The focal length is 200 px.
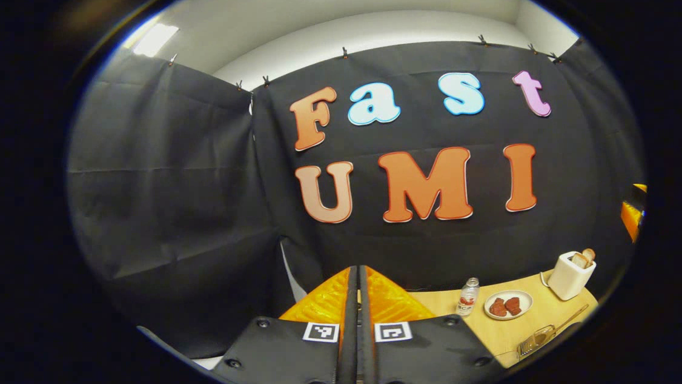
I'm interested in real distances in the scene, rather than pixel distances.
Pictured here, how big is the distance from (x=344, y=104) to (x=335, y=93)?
9.5 cm

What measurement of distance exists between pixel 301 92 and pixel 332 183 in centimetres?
64.6

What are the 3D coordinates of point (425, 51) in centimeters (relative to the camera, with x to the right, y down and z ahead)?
(38.5, -73.9, 60.9)

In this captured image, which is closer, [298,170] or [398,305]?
[398,305]

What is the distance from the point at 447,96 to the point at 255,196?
1155 mm

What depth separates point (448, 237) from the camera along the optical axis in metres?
0.648

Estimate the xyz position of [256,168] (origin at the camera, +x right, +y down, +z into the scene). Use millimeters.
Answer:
(-540, -159, 1143)

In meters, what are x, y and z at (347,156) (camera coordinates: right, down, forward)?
(0.031, -0.179, 0.858)

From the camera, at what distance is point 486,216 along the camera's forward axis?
559mm

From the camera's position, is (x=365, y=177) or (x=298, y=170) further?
(x=298, y=170)

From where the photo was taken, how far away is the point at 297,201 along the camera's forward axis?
1.130m

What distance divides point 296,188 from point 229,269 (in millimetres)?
636

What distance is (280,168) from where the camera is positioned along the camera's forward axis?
1.130 meters

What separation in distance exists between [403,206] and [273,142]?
0.873m

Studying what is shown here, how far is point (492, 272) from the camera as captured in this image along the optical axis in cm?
52.6

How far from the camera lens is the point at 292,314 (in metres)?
0.075

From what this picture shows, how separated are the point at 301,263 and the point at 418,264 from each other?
0.767 m

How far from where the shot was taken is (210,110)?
2.576ft

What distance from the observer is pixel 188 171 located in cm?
64.6

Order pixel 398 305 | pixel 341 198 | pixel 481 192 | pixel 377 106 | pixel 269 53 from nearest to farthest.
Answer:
pixel 398 305 < pixel 481 192 < pixel 377 106 < pixel 341 198 < pixel 269 53

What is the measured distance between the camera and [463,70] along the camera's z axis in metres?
0.544

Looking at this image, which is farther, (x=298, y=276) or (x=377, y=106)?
(x=298, y=276)

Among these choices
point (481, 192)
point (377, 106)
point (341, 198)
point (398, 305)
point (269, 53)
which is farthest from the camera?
point (269, 53)
